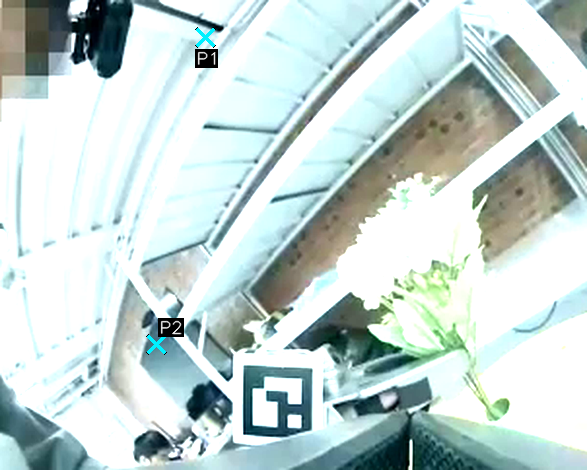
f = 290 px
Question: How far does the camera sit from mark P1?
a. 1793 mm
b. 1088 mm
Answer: a

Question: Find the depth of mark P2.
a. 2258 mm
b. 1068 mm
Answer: a

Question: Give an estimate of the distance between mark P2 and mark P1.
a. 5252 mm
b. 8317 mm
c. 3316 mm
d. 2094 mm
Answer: d

